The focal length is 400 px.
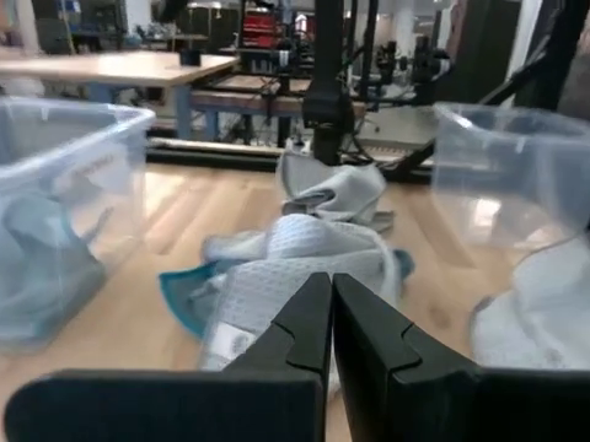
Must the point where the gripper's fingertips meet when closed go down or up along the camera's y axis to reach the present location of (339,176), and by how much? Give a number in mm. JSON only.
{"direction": "up", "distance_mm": 81}

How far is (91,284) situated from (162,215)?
18.9cm

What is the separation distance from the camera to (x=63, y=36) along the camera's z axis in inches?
148.99

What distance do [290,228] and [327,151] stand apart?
0.389 meters

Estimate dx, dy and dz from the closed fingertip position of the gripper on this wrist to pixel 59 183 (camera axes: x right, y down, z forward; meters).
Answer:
(-0.182, -0.047, 0.180)

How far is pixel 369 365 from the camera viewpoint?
0.068m

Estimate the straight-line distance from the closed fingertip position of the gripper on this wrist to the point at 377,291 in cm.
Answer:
25.3

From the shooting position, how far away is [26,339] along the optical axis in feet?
0.995

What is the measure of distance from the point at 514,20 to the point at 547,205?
3.756 metres

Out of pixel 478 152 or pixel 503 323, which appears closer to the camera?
pixel 503 323

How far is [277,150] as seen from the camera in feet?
2.766

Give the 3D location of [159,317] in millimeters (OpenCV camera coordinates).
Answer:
(-120, 85, 350)

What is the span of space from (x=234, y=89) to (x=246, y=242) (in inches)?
67.20

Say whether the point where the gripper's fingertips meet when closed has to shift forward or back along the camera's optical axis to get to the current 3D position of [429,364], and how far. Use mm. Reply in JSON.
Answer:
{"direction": "back", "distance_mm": 50}

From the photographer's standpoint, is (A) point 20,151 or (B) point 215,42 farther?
(B) point 215,42

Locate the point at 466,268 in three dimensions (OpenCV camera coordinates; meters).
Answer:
(0.201, 0.056, 0.464)

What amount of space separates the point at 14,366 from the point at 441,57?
1.694 meters

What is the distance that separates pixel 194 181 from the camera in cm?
68.1

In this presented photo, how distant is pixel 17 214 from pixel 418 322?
32.9cm

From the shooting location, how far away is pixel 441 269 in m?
0.458

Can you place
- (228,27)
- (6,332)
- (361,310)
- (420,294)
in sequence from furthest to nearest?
1. (228,27)
2. (420,294)
3. (6,332)
4. (361,310)

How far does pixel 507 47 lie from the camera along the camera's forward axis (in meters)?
3.501

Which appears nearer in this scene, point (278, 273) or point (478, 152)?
point (278, 273)

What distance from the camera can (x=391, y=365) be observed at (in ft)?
0.197

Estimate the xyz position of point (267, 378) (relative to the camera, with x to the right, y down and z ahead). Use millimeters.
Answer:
(-2, 14, 36)

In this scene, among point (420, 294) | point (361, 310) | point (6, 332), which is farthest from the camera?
point (420, 294)

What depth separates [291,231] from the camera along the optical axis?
1.162 ft
